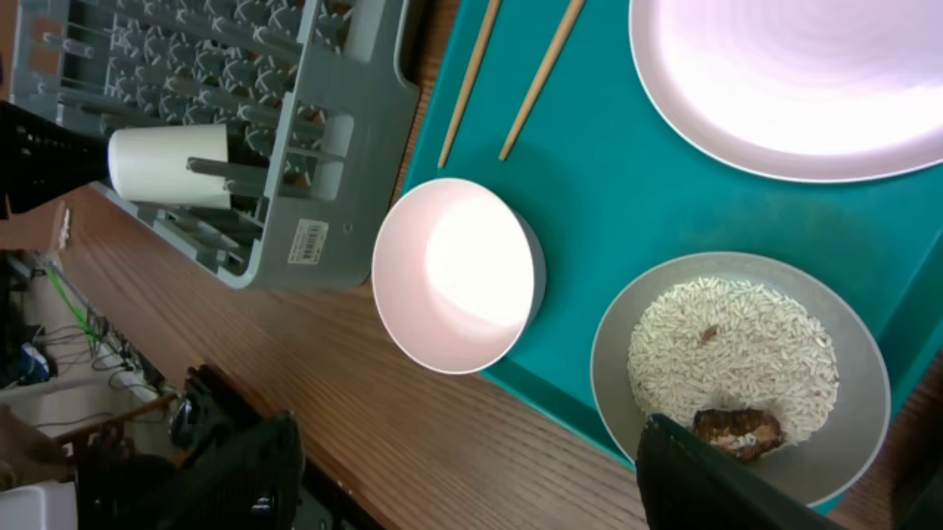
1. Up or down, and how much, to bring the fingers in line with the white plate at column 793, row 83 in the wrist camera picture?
up 5.5 cm
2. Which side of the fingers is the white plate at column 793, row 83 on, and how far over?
right 16.0 cm
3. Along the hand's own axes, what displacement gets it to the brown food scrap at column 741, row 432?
right 13.1 cm, then down 9.7 cm, then forward 10.2 cm
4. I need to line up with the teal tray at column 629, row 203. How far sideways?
right 9.5 cm
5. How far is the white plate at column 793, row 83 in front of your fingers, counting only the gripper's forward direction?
17.9 cm
